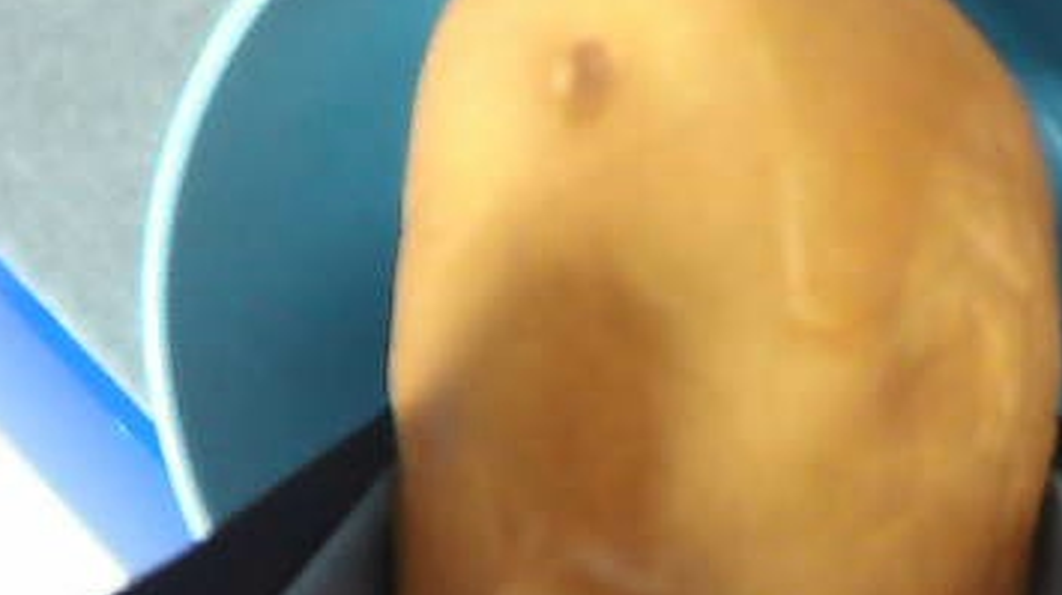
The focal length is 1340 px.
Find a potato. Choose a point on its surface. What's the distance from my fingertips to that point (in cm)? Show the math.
Where the fingertips would meet: pixel (731, 432), depth ≈ 13.4 cm
Potato: pixel (725, 348), depth ≈ 9.2 cm
Ahead = object depth - fingertip depth = 9.2 - 13.4 = -4.2 cm
Right of the fingertips ≈ 0.0 cm
Down from the fingertips ≈ -1.4 cm
Total distance = √(ahead² + right² + down²) = √((-4.2)² + 0.0² + (-1.4)²) = 4.4 cm
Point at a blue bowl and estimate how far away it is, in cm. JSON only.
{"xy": [279, 168], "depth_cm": 14.7}
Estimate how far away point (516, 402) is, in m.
0.094
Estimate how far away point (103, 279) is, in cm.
21.0
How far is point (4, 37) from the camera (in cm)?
20.4
